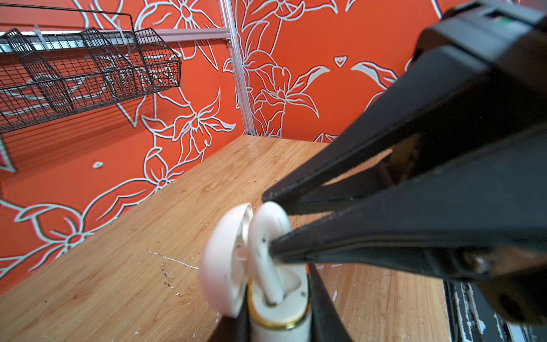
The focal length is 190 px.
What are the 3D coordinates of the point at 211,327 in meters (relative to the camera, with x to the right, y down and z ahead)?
(-0.093, 0.218, 0.274)

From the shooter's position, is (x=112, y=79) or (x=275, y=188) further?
(x=112, y=79)

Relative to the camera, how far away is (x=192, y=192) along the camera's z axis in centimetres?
56.9

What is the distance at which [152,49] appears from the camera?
0.542 meters

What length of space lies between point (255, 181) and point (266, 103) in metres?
0.438

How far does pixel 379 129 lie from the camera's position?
0.210ft

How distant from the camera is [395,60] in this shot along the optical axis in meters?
0.576

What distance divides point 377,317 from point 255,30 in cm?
87.3

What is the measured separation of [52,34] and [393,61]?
2.706ft

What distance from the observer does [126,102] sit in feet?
1.711

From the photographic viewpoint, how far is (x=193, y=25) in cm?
66.0

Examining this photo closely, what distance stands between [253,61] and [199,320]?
0.823m

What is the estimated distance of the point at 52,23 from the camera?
0.381m

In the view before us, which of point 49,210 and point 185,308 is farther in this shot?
point 49,210

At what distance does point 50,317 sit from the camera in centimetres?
31.9

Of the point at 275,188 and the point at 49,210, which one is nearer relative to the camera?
the point at 275,188

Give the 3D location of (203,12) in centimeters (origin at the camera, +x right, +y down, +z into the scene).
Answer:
(-26.3, -51.3, 68.8)
